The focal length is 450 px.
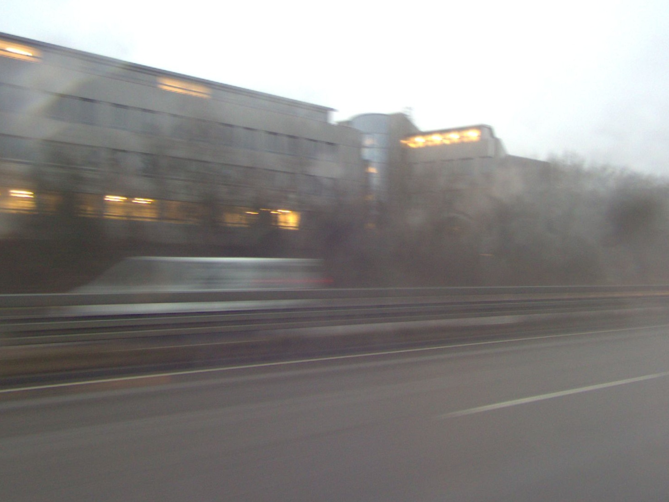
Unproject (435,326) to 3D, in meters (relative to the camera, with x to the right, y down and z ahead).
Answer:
(2.62, 1.85, 11.57)

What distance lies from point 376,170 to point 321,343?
32.6 metres

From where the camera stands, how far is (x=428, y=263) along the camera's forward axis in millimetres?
38910

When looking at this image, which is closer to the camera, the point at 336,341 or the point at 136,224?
the point at 336,341

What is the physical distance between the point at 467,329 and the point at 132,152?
130 ft

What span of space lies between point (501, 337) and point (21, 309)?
940cm

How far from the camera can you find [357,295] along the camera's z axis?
10097 mm

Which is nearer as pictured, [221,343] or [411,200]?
[221,343]

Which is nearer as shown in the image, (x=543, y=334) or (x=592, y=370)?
(x=592, y=370)

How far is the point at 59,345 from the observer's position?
7773mm

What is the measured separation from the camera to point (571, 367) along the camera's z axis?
690cm

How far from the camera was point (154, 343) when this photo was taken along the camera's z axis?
27.4 feet

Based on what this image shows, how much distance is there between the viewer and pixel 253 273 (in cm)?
1159

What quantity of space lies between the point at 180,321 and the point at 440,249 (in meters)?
33.3

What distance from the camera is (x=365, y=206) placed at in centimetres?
3060

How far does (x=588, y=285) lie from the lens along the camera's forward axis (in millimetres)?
13871

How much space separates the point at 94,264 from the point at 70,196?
3.59 m

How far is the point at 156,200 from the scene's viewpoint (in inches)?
1038

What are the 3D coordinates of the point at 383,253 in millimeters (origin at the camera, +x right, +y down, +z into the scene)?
(3687, 201, 34090)

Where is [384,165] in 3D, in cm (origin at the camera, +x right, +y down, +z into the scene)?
(438, -712, 3944)

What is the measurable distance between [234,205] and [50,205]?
10479 mm

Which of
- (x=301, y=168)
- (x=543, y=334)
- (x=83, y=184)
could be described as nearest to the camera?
(x=543, y=334)

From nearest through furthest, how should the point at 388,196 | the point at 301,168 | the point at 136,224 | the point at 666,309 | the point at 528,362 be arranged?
the point at 528,362
the point at 666,309
the point at 136,224
the point at 301,168
the point at 388,196
